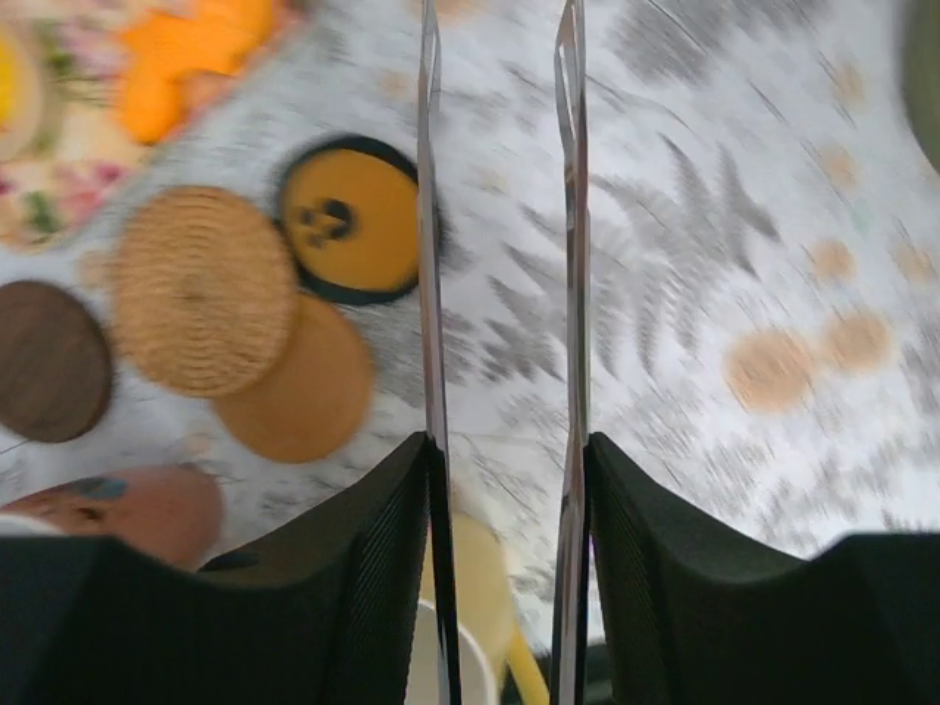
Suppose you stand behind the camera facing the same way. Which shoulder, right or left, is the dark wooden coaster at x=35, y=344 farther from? right
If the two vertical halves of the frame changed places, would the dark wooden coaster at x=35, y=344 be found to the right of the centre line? yes
